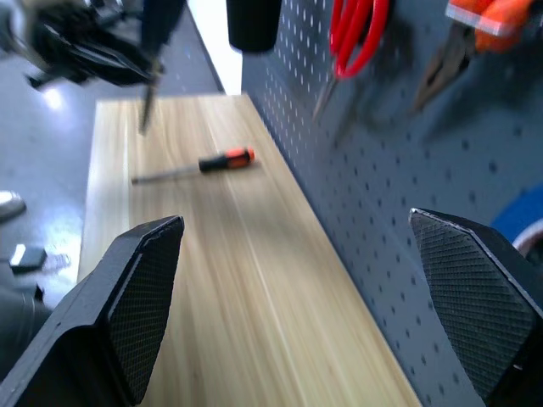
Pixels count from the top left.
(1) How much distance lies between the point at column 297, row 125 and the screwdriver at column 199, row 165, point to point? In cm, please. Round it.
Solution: 16cm
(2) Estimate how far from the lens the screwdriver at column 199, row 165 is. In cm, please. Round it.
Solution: 49cm
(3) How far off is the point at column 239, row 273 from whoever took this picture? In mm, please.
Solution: 372mm
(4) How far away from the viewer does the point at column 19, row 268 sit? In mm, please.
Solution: 1052mm
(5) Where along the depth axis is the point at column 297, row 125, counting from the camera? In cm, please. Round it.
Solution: 51cm
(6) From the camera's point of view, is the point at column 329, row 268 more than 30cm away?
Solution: yes
